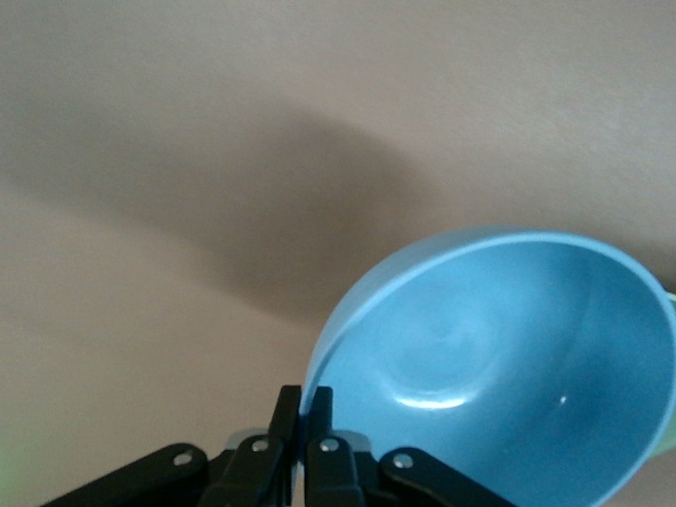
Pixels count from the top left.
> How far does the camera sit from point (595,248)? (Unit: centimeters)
13.3 centimeters
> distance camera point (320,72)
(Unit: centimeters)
25.6 centimeters
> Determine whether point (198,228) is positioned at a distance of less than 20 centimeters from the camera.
no
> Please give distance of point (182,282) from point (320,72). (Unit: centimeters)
17.0 centimeters
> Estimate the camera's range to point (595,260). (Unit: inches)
6.2 inches
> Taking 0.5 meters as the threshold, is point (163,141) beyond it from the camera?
no
